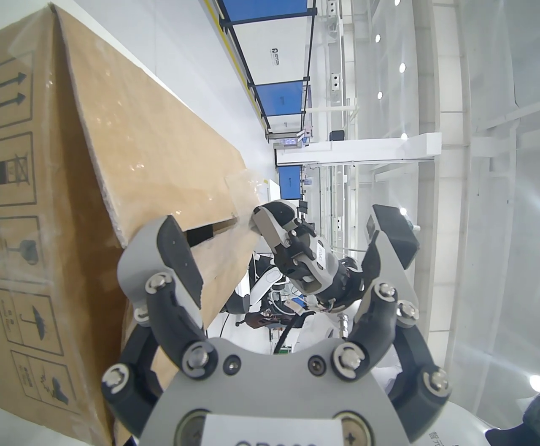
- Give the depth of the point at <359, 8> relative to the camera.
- Somewhere near 6.734 m.
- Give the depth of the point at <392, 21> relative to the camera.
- Somewhere near 6.308 m.
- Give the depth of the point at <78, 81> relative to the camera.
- Somewhere near 0.086 m.
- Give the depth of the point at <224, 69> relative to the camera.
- Somewhere near 2.473 m.
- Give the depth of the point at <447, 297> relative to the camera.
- Somewhere near 5.263 m.
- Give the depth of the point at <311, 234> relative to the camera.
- Somewhere near 0.264 m.
